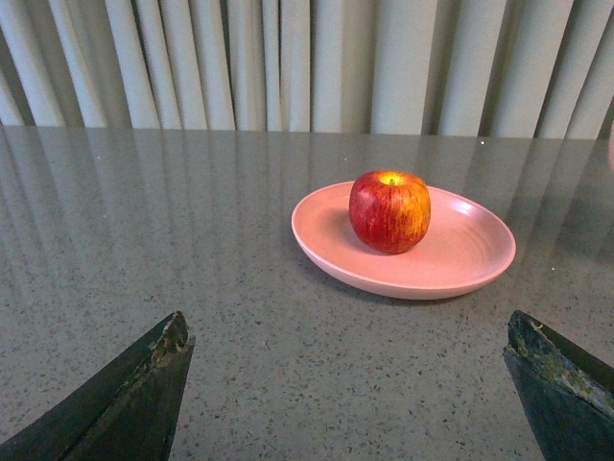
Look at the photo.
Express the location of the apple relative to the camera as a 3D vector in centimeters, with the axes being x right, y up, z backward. (6.8, 1.9, -30.9)
